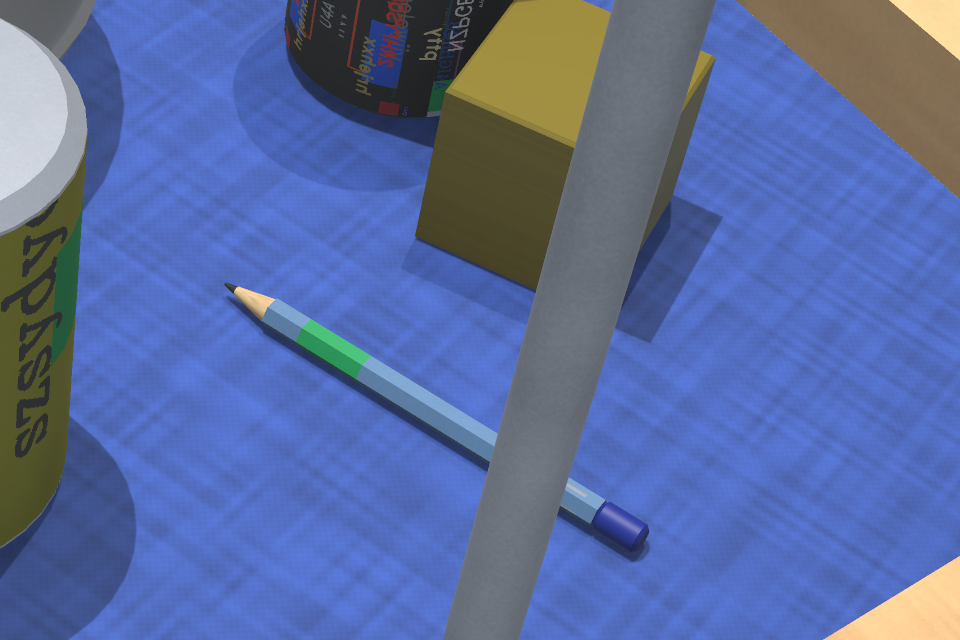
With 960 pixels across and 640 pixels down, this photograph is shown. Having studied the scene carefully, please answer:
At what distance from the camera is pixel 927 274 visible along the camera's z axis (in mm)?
649

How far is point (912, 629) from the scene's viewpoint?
54.5cm

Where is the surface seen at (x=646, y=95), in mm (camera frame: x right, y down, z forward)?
(22, -29, 313)

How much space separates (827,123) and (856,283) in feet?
0.207

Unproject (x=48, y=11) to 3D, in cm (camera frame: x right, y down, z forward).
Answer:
(-11.2, -8.0, 62.1)

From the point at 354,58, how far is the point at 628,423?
0.126 meters

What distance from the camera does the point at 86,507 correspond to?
0.549 m

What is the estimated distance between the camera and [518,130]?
586 mm

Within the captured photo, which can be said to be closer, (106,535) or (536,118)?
(106,535)

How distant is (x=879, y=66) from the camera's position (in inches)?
11.14

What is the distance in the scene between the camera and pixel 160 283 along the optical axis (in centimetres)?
60.0

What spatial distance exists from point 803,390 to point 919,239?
72 millimetres

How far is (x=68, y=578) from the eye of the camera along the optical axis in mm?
535

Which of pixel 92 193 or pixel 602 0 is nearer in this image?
pixel 92 193

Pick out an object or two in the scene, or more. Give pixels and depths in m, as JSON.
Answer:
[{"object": "pencil", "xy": [430, 410], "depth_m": 0.578}]

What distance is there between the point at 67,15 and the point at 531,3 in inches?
4.65

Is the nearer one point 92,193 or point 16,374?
point 16,374

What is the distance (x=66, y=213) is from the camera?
0.476 m
